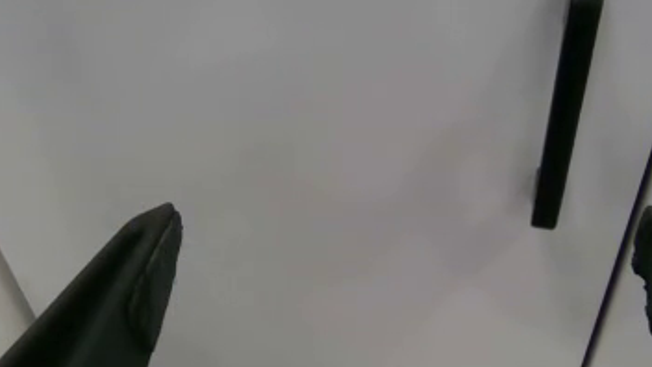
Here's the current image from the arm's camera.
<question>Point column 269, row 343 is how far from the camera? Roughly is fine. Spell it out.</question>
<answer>Three hundred eighty-nine millimetres</answer>
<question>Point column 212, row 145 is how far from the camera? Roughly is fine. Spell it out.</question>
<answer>Three hundred ten millimetres</answer>
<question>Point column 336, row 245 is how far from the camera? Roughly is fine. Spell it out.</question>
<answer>Three hundred twenty-two millimetres</answer>
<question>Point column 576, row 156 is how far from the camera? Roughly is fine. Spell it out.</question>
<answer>Two hundred fifty-two millimetres</answer>
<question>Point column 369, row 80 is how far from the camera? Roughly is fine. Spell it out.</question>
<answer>Two hundred sixty-three millimetres</answer>
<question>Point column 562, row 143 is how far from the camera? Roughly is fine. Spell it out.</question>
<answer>Two hundred twenty-seven millimetres</answer>
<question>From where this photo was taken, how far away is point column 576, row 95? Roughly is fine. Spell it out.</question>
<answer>Two hundred sixteen millimetres</answer>
